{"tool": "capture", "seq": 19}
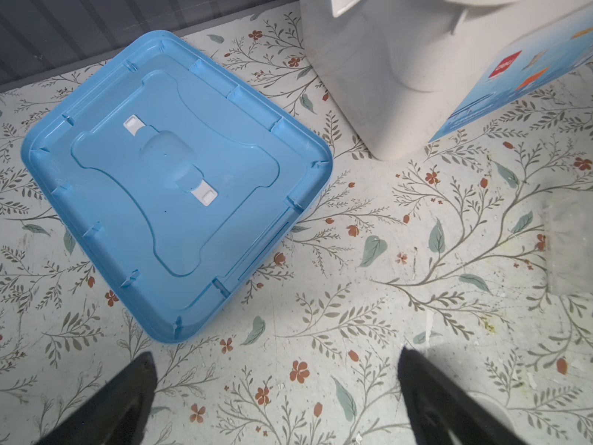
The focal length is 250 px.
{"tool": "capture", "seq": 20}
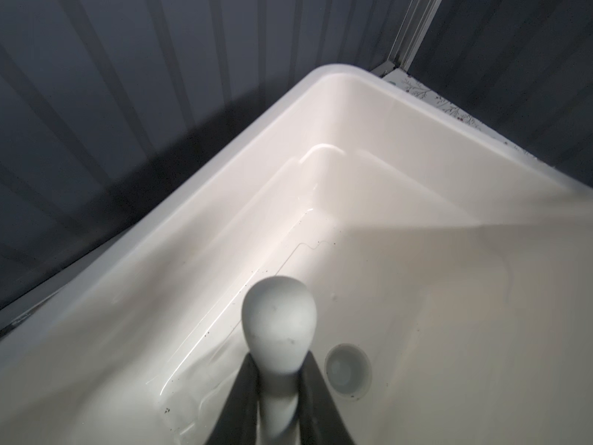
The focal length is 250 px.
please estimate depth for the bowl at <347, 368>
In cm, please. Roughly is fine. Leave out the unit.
24
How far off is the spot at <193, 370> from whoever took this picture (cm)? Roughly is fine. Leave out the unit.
25
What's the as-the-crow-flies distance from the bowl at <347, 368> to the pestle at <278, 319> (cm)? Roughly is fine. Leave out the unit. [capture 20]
20
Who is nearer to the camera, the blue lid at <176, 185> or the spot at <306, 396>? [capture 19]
spot at <306, 396>
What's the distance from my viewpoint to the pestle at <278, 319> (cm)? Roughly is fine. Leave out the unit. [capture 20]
7
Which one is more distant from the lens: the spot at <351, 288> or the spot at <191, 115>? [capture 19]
spot at <191, 115>
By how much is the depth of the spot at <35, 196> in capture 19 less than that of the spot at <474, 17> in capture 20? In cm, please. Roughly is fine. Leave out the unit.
17
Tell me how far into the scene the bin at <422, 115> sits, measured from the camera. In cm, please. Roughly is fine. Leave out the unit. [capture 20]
20
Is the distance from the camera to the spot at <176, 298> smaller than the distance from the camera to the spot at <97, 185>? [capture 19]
yes
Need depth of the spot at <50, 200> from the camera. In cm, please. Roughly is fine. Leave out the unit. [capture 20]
23
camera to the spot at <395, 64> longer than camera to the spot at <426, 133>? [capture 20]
yes
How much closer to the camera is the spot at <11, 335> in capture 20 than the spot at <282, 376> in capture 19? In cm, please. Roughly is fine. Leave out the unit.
11
